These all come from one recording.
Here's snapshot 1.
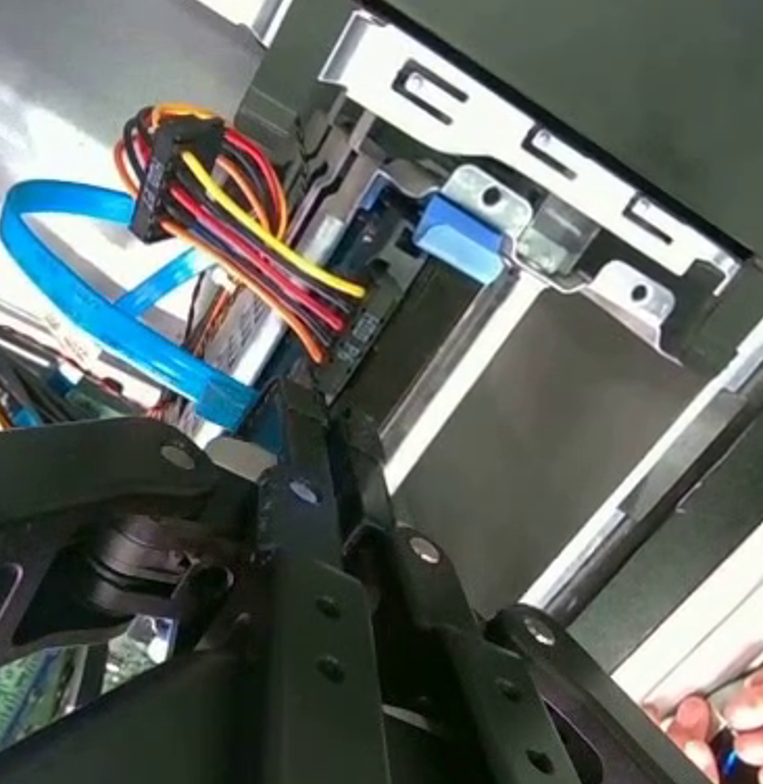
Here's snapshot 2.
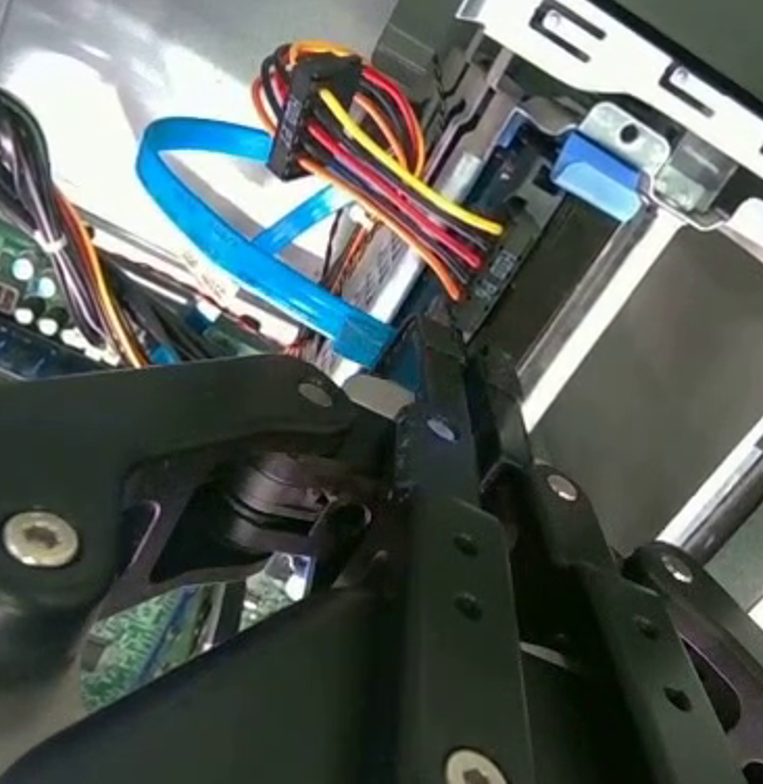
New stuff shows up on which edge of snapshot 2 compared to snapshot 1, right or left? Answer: left
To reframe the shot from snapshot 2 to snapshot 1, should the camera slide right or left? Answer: right
